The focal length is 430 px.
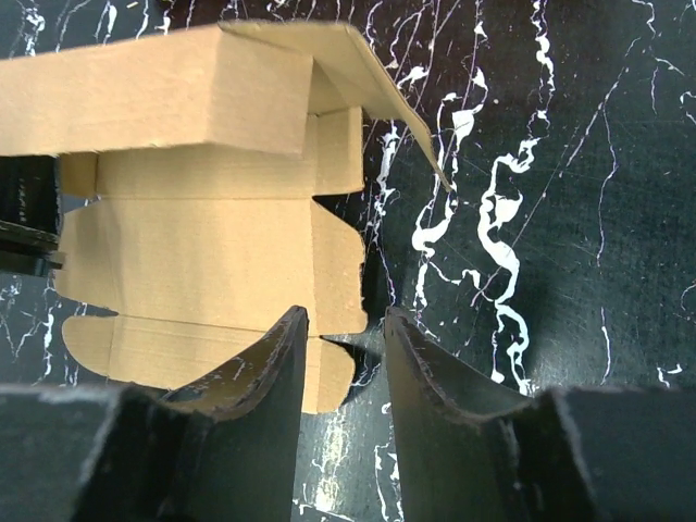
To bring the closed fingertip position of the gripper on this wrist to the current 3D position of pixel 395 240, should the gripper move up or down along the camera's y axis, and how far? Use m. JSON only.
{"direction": "up", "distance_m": 0.035}

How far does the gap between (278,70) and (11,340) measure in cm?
37.6

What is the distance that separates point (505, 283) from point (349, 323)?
95 mm

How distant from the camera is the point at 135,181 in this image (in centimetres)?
30.8

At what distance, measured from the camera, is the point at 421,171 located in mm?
271

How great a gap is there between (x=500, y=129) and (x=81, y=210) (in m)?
0.312

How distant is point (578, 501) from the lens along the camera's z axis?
1.27 inches

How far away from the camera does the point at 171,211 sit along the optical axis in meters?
0.299

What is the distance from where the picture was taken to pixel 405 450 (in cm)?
10.1

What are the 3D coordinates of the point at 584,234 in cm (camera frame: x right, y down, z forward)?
(12.9, -1.7, 23.5)

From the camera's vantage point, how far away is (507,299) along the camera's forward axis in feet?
0.801

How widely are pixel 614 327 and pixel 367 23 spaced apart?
0.828 feet

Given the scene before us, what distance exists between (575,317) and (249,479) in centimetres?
21.6

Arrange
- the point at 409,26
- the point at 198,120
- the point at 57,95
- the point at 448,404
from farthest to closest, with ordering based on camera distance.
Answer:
the point at 409,26, the point at 57,95, the point at 198,120, the point at 448,404

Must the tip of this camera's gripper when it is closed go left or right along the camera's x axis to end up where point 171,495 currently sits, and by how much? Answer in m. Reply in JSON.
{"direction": "left", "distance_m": 0.018}

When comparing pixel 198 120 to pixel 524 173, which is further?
pixel 524 173

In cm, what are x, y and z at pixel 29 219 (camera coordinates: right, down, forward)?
(-18.7, -2.7, 24.4)

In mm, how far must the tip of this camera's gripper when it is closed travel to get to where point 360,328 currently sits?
115

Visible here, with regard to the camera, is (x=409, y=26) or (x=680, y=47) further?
(x=409, y=26)

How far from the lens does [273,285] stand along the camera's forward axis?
28.1 cm

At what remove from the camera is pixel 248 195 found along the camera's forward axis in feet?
0.921

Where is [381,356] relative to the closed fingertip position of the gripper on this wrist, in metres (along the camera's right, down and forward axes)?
(0.020, 0.037, 0.116)

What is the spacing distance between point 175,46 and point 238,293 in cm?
15.9

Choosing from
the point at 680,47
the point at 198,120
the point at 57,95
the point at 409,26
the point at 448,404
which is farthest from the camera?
the point at 409,26

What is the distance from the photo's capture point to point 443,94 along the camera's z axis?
0.273 m

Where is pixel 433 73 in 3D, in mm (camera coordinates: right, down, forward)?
(53, -125, 277)
